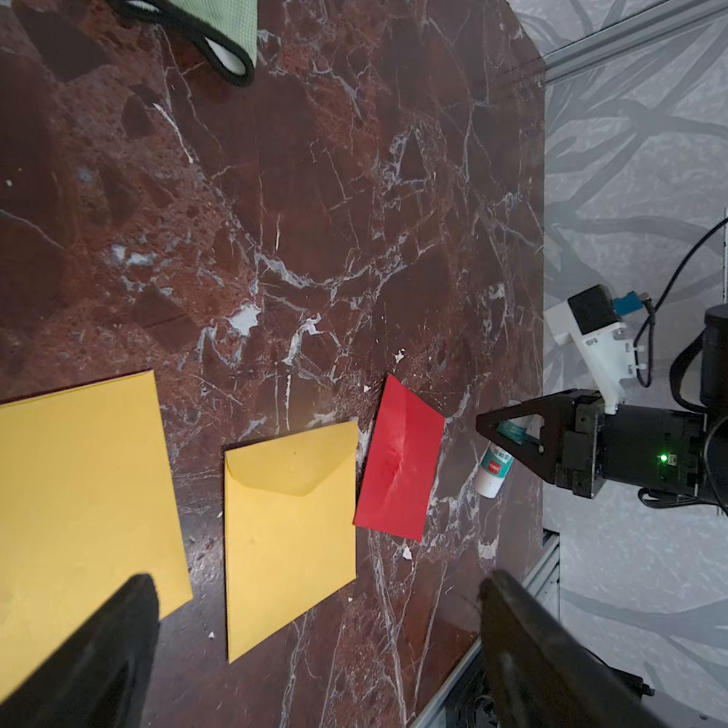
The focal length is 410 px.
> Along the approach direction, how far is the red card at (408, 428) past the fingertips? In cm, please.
22.4 centimetres
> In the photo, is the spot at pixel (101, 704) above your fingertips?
No
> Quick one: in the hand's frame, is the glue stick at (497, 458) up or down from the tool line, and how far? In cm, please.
Down: 17.4 centimetres
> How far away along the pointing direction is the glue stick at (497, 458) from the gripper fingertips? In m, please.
0.257 metres
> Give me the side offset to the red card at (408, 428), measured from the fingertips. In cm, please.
Right: 7.7 centimetres
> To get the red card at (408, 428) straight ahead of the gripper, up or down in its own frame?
Down
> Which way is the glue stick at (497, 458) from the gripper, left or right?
Right
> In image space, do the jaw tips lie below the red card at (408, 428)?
Yes
